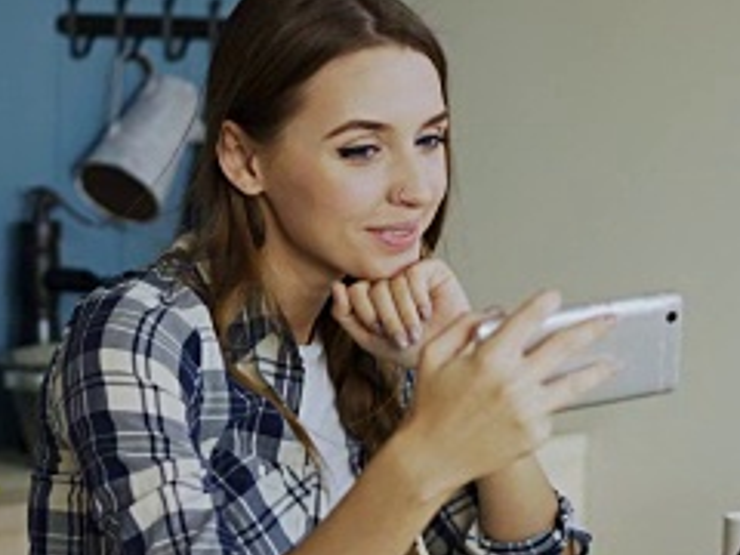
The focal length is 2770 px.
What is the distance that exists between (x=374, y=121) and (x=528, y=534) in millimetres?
371

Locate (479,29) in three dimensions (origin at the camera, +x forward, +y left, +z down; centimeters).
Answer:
(414, -16, -37)

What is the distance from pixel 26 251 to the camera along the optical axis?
384 centimetres

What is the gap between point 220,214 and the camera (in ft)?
7.69

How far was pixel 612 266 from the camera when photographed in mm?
3983

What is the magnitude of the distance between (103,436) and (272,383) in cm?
26

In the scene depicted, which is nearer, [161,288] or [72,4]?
[161,288]

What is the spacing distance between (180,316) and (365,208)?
0.59 ft

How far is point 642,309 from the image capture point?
7.36 ft

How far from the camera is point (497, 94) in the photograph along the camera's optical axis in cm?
413

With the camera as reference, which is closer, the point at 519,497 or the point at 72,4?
the point at 519,497

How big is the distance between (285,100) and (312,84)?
0.03 m

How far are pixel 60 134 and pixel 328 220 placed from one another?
1679 millimetres

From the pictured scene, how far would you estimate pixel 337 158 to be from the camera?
7.49ft

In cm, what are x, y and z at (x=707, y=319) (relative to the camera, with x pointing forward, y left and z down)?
(386, -47, 6)

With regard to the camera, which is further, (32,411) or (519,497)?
(32,411)

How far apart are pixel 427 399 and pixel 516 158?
2188mm

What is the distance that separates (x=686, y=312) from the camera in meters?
3.87

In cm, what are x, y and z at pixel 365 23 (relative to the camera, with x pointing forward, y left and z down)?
(230, 0, -21)

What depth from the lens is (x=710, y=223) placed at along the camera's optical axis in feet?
12.6

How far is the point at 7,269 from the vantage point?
3.85 meters
